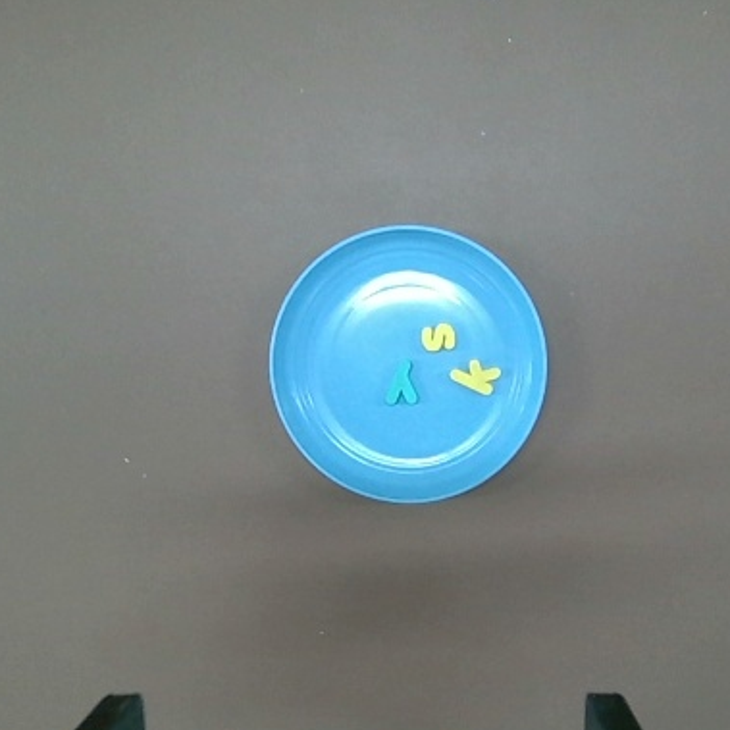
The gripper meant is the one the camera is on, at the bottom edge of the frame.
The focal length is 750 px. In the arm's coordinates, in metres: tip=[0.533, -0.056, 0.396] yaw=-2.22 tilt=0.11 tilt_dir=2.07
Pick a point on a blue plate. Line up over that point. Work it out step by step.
Blue plate: at (405, 338)
Going straight down, the gripper lands at: (423, 414)
Error right in the picture ≈ -0.012 m
Error up in the picture ≈ 0.055 m
Picture right, in the arm's axes = (cos(yaw), sin(yaw)) = (cos(-2.22), sin(-2.22)) = (-0.605, -0.797)
Picture up, in the arm's axes = (-sin(yaw), cos(yaw)) = (0.797, -0.605)
Move = error right * picture right + error up * picture up = -0.012 * (-0.605, -0.797) + 0.055 * (0.797, -0.605) = (0.051, -0.024) m
New position = tip + move = (0.533, -0.056) + (0.051, -0.024) = (0.584, -0.080) m
Length of the move = sqrt(0.051^2 + (-0.024)^2) = 0.056 m
Lined up to begin with (within 0.02 m)? 0.056 >= 0.02, so no
